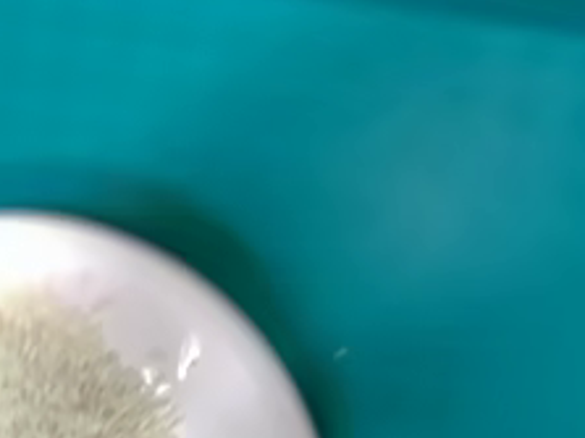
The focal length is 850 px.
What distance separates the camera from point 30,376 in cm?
25.6

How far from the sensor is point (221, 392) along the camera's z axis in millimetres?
258

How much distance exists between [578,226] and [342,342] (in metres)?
0.072

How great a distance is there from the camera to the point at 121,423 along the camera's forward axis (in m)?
0.258

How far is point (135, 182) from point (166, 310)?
4.1 cm

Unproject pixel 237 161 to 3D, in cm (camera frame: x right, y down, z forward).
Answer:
(-1.7, -1.7, 26.1)

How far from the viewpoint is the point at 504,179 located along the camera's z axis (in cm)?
26.1

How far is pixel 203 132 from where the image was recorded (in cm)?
26.1

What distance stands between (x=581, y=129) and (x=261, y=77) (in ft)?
0.293

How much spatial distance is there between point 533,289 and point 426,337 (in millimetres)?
32

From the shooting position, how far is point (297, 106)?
0.855 ft

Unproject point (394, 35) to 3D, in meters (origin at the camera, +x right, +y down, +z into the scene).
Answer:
(0.027, -0.052, 0.260)

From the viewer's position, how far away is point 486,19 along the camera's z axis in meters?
0.259

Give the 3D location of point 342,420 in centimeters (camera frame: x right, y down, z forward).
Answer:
(1.4, 6.1, 26.3)

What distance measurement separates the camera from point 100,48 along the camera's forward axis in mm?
260

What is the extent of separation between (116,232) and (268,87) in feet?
0.208

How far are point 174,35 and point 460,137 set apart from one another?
0.088 meters

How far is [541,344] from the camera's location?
0.262 m
